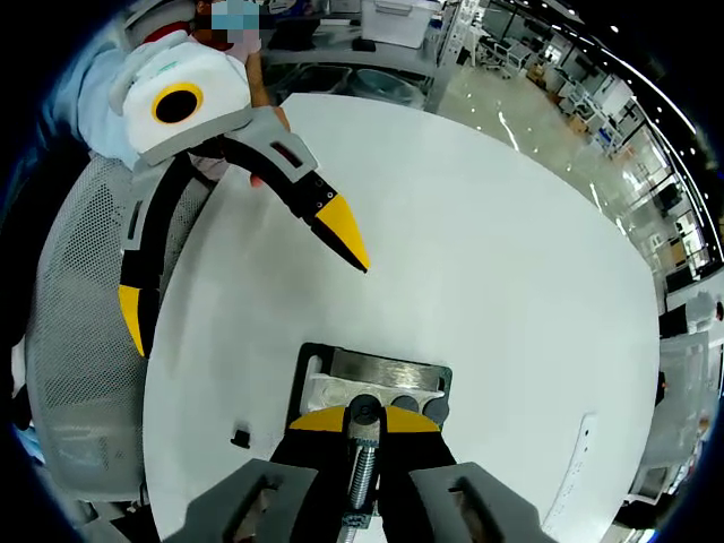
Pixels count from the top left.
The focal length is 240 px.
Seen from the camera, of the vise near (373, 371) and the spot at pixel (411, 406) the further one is the vise near (373, 371).
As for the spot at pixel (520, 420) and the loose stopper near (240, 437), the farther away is the spot at pixel (520, 420).
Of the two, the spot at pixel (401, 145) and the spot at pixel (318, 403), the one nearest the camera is the spot at pixel (318, 403).
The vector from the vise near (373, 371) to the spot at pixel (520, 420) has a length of 20 cm.
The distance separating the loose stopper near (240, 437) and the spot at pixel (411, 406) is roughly 15 cm.
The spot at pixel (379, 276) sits 22 cm from the camera.
